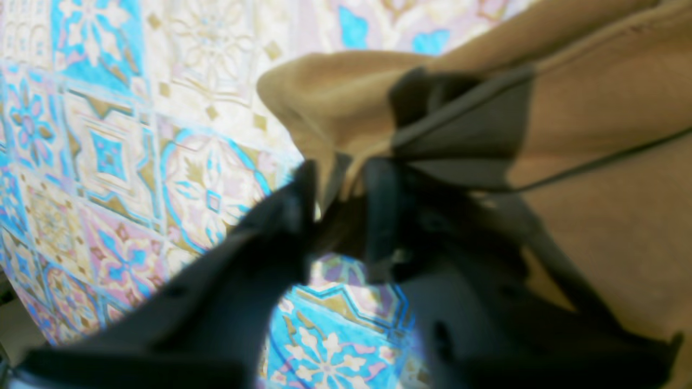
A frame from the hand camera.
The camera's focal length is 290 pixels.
- farthest of the t-shirt at pixel [595, 108] and the patterned table at pixel [134, 162]: patterned table
- straight-line distance the patterned table at pixel [134, 162] to the t-shirt at pixel [595, 108] (mm): 247
- the point at [266, 155] depth (mm): 160
- depth at the point at [251, 199] (mm): 172
- camera-to-point at [65, 31] distance (mm): 178
- the point at [632, 100] camera depth (mm): 90
- the point at [578, 99] depth value (mm): 94
